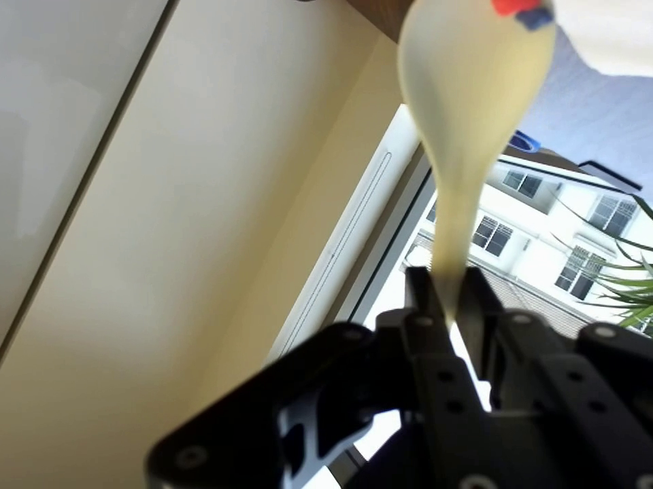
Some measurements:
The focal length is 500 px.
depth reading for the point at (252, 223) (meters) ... 1.70
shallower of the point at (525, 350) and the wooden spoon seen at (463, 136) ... point at (525, 350)
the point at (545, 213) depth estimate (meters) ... 3.60
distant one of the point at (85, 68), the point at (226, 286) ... point at (226, 286)
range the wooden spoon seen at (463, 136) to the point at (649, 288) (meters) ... 0.81
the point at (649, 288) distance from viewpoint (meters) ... 0.78
